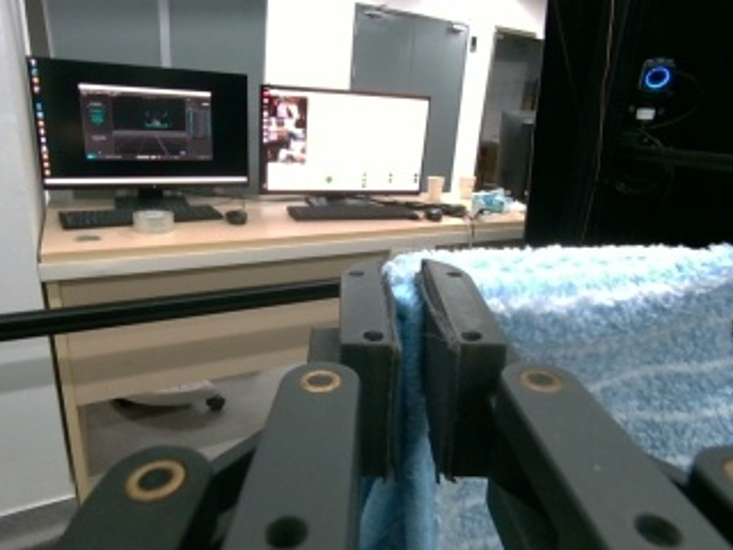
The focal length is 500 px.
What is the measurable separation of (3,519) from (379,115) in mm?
1580

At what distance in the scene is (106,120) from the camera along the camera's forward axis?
4.580 ft

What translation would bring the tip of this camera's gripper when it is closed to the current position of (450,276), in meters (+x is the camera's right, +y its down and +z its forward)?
(0.011, -0.007, -0.014)

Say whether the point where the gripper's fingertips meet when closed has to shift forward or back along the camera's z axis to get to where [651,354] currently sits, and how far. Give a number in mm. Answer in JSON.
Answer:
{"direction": "forward", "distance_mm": 31}

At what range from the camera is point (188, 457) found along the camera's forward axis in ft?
0.20

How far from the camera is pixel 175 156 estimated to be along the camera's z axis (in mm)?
1521

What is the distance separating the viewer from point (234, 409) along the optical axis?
1805 mm

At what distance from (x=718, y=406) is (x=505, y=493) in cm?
11.2

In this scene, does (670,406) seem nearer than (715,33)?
Yes

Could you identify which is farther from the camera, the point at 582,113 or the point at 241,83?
the point at 241,83

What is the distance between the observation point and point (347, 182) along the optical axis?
1763 mm

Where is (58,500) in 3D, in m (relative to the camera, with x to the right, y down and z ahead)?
(-0.799, 0.585, 1.252)

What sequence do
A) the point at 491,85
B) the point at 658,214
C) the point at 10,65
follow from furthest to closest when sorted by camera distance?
the point at 491,85 → the point at 658,214 → the point at 10,65

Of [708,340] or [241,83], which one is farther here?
[241,83]

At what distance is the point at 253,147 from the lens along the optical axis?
1643 mm

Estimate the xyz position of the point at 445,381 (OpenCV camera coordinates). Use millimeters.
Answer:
(12, 17, 79)

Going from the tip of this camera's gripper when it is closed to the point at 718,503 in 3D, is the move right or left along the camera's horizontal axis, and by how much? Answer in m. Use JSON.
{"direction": "right", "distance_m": 0.030}

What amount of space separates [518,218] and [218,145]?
106.5 centimetres

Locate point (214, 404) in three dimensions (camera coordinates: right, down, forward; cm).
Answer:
(-55.4, 47.0, 178.3)

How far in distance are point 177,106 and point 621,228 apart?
1.38 meters

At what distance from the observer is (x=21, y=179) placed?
1003 millimetres

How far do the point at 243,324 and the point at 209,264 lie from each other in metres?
0.23

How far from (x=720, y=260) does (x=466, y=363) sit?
0.378 ft

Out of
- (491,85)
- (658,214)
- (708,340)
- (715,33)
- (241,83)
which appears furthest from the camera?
(491,85)

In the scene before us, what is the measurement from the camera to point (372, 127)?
1725mm

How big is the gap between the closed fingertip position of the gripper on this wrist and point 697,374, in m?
0.10

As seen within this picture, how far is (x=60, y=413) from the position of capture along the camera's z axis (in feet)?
3.94
